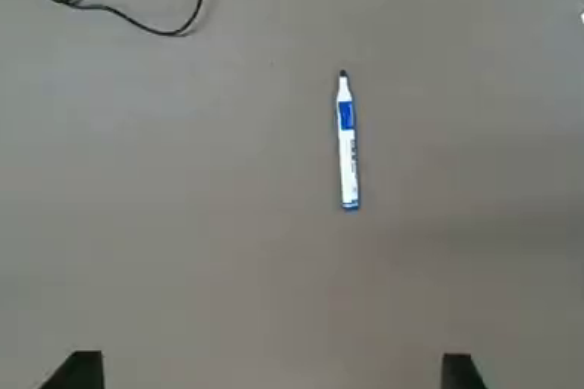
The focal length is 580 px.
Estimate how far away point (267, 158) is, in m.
0.581
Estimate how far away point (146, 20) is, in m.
0.571
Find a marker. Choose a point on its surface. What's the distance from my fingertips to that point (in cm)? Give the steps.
Where the fingertips would meet: at (275, 362), depth: about 15.6 cm
Marker: at (349, 140), depth: about 56.5 cm
Forward = object depth - fingertip depth = 56.5 - 15.6 = 40.9 cm
Right of the fingertips: about 5.0 cm
Down from the fingertips: about -8.4 cm
Total distance = sqrt(forward^2 + right^2 + down^2) = sqrt(40.9^2 + 5.0^2 + (-8.4)^2) = 42.1 cm
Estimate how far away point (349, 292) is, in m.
0.592
